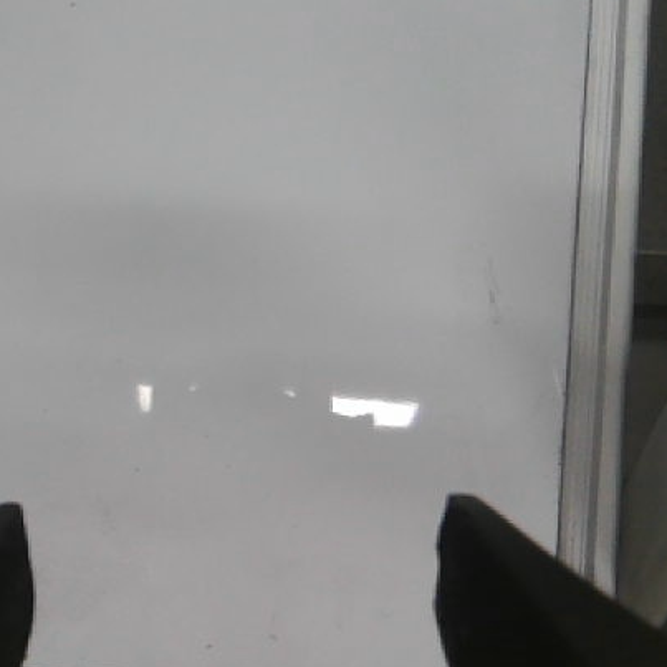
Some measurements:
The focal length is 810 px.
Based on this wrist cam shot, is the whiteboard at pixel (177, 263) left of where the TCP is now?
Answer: yes
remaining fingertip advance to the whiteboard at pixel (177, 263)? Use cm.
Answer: 17.7 centimetres
